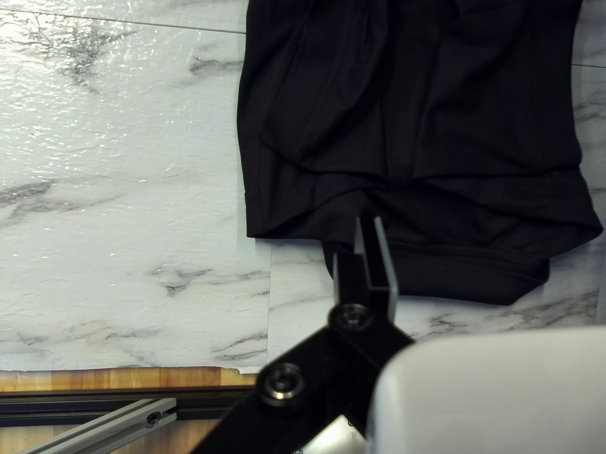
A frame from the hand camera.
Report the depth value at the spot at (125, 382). 389 mm.
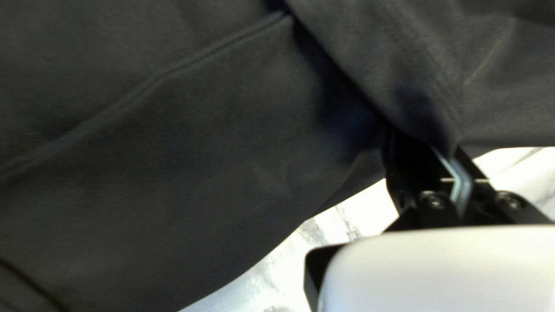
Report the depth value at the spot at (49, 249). 133 mm.
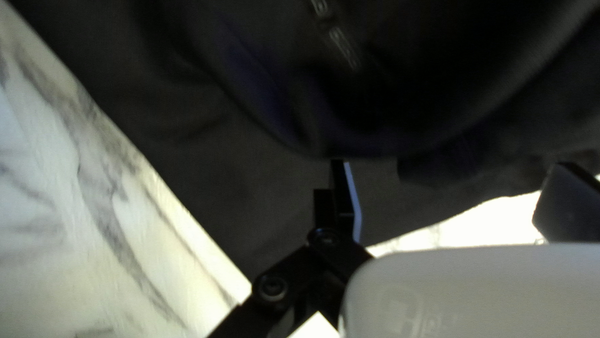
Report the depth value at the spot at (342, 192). 118 mm.
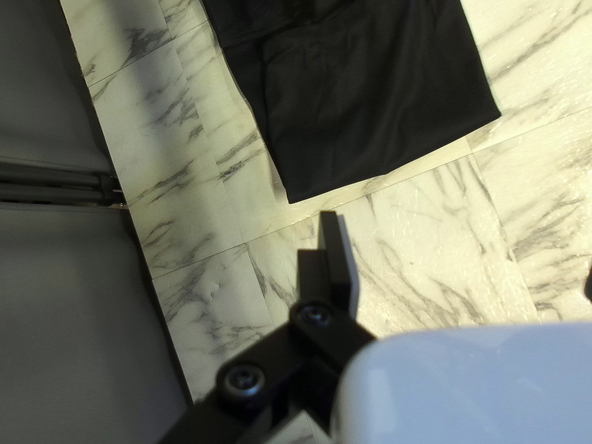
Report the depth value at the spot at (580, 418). 63 mm.
